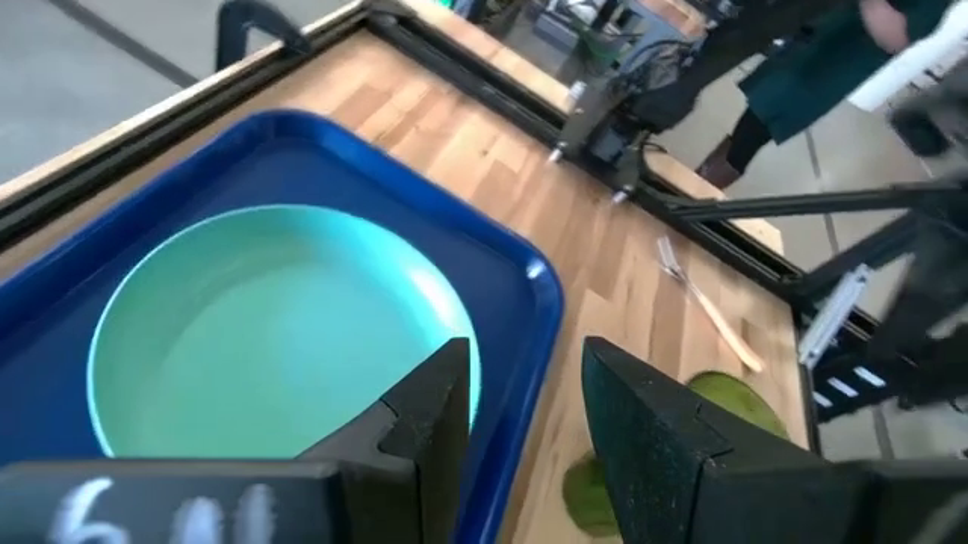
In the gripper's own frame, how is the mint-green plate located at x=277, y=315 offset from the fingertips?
173 mm to the left, then 101 mm down, then 246 mm forward

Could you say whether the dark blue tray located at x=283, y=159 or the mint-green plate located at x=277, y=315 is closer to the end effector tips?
The mint-green plate

